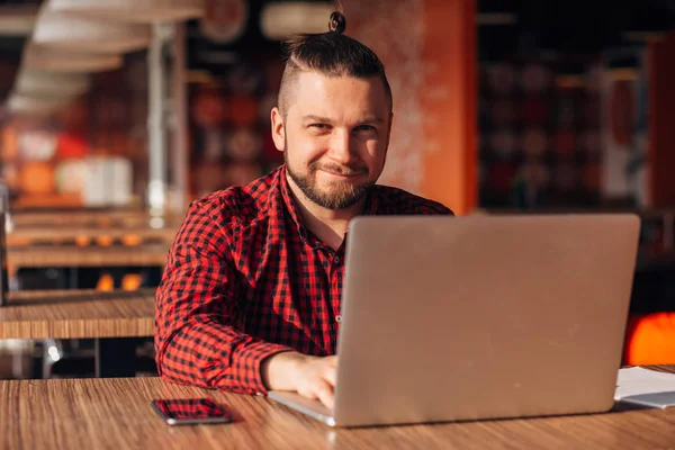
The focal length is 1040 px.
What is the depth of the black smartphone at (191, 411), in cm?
160.6
